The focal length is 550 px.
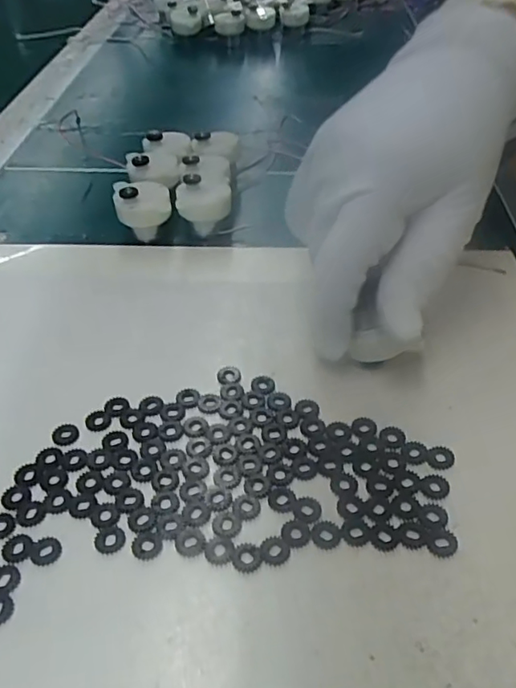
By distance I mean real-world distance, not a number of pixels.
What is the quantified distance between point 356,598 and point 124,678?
3.09 inches

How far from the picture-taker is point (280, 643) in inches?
6.58

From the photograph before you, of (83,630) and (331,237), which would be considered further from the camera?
(331,237)

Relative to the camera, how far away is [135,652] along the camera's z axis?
16.6cm

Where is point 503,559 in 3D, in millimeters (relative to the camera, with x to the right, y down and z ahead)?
(86, 75, 184)

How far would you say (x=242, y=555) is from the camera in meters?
0.187

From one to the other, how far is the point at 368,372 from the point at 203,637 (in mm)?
138

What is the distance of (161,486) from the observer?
8.25 inches

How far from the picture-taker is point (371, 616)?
0.569ft

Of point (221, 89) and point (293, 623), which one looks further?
point (221, 89)

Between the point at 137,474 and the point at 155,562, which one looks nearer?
the point at 155,562

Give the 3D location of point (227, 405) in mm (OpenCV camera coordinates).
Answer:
(-13, 27, 239)

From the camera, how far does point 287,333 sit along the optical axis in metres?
0.276

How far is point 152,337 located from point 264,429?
0.334 ft

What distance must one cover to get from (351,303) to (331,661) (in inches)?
5.38

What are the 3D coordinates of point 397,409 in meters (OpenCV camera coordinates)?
(0.061, 0.029, 0.237)

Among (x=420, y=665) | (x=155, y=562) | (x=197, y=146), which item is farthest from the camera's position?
(x=197, y=146)

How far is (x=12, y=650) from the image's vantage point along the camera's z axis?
6.51 inches

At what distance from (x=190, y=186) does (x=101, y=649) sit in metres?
0.251

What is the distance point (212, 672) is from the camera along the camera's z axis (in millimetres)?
161

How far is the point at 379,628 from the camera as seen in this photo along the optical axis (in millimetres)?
170

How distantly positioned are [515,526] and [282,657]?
0.096 meters

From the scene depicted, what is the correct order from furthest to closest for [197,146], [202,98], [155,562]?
1. [202,98]
2. [197,146]
3. [155,562]
